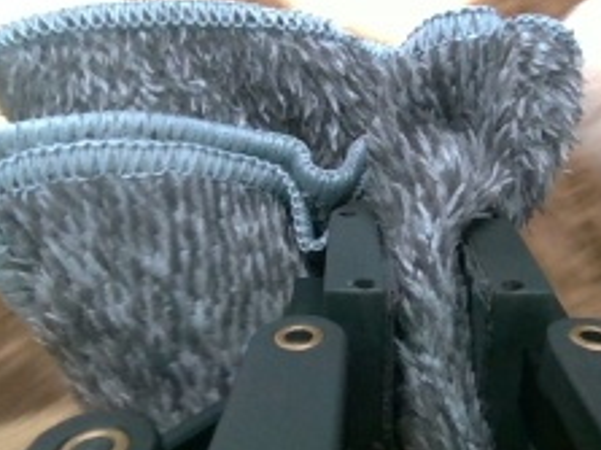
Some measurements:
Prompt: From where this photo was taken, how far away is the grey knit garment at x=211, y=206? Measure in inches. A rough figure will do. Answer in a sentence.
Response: From where the picture was taken, the grey knit garment at x=211, y=206 is about 4 in away.

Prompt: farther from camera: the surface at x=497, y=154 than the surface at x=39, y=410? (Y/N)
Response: N

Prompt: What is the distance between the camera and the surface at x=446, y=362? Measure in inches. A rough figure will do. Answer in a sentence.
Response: The picture puts the surface at x=446, y=362 at a depth of 3 in.

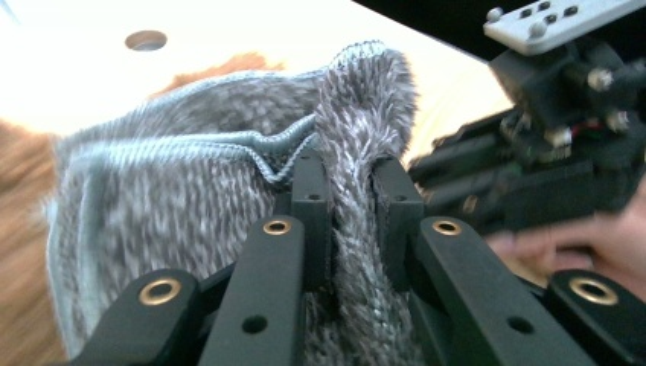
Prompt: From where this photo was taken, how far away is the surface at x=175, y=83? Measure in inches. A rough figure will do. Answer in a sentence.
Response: From where the picture was taken, the surface at x=175, y=83 is about 13 in away.

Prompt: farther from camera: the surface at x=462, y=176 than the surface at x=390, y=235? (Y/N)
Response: Y

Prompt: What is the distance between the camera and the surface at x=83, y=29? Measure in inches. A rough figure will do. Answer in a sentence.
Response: The picture puts the surface at x=83, y=29 at a depth of 15 in.

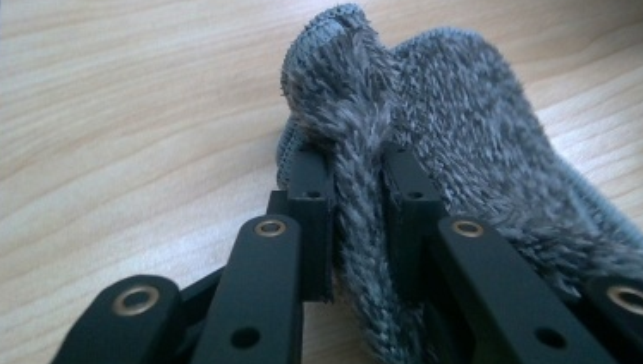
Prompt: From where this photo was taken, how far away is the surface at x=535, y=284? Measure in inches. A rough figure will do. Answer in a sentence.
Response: From where the picture was taken, the surface at x=535, y=284 is about 2 in away.

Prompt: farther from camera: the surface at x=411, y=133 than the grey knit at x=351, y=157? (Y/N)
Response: Y

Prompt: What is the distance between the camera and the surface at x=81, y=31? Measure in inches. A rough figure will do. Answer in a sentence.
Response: The picture puts the surface at x=81, y=31 at a depth of 7 in.

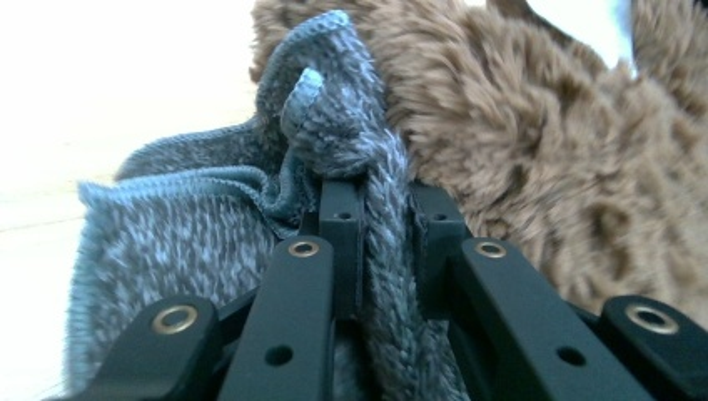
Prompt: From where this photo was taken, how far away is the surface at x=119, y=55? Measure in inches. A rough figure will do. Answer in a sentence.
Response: From where the picture was taken, the surface at x=119, y=55 is about 8 in away.

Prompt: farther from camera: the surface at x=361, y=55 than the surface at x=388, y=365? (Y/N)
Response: Y

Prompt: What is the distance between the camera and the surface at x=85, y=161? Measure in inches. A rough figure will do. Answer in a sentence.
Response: The picture puts the surface at x=85, y=161 at a depth of 6 in.

